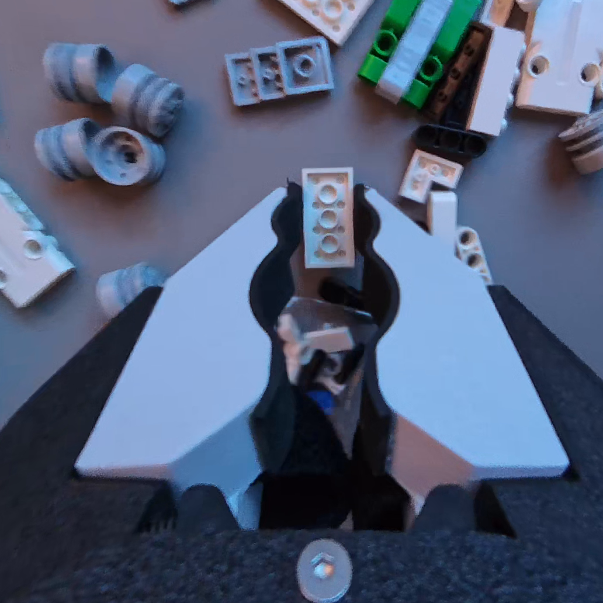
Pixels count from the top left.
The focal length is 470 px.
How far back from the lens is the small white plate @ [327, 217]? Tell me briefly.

The small white plate @ [327, 217] sits 148 mm from the camera.

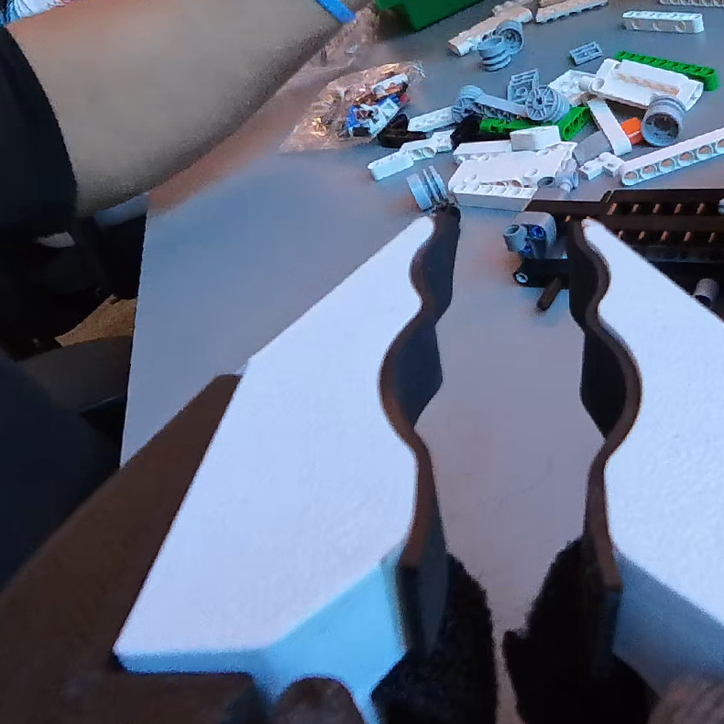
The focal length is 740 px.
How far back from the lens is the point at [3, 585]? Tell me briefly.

The point at [3, 585] sits 286 mm from the camera.

